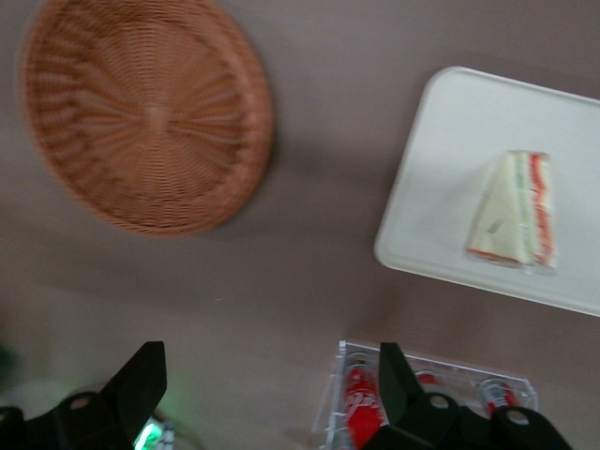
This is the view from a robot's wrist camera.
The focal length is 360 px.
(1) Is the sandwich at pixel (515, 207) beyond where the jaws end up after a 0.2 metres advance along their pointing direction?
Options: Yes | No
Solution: Yes
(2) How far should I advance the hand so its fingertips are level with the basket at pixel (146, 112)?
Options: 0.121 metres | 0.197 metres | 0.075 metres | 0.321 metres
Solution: 0.321 metres
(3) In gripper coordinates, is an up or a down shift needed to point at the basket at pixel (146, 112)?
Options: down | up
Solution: up
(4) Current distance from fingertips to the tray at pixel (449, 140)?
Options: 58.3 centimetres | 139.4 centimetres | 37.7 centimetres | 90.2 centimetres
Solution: 37.7 centimetres
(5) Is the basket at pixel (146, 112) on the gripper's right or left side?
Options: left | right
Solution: left
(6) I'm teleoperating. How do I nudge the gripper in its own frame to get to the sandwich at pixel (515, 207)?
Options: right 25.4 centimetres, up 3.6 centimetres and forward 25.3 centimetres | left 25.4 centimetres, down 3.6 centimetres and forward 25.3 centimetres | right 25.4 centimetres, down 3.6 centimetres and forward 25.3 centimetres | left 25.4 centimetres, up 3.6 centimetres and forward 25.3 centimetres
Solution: right 25.4 centimetres, up 3.6 centimetres and forward 25.3 centimetres
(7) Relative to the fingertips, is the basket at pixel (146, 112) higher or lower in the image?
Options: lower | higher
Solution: higher
